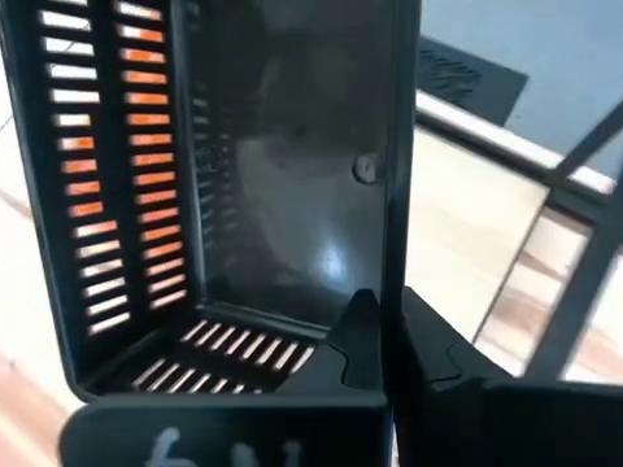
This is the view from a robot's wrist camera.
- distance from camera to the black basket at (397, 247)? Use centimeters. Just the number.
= 8.6
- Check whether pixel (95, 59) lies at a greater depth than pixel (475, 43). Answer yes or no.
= No
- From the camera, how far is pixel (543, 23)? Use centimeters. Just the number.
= 127.8
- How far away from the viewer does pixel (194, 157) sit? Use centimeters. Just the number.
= 16.1
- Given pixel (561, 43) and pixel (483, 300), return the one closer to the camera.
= pixel (483, 300)
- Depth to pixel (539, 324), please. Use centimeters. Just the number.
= 28.8
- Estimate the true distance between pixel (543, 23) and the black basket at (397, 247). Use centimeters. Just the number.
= 153.8
